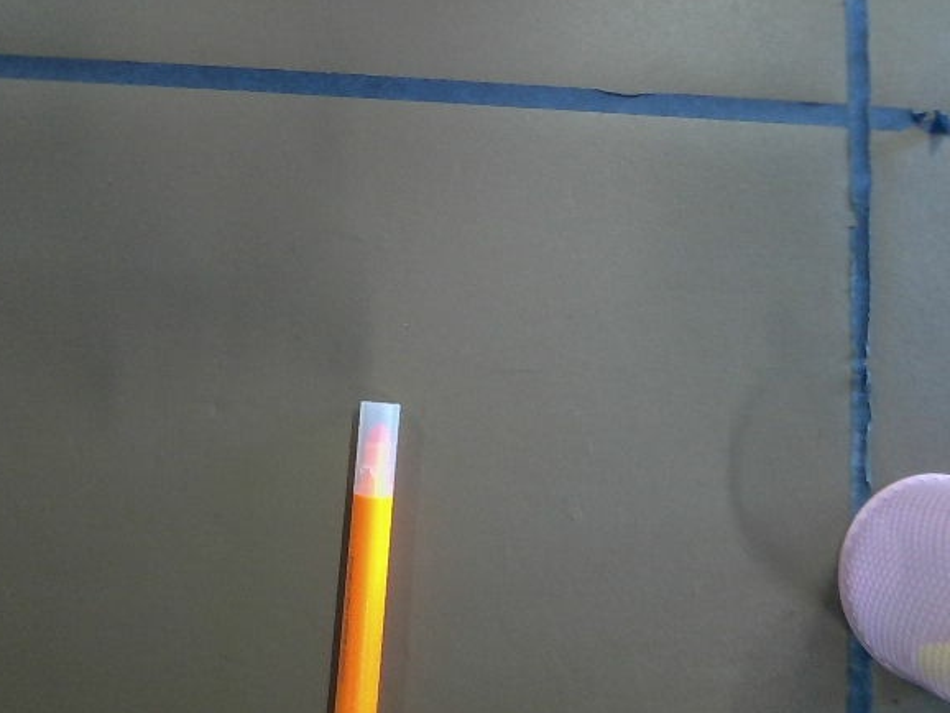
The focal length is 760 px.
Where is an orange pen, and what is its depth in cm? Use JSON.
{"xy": [364, 602], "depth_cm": 29.0}
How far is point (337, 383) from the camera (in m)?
0.305
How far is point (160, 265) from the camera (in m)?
0.308
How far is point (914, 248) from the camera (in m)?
0.317
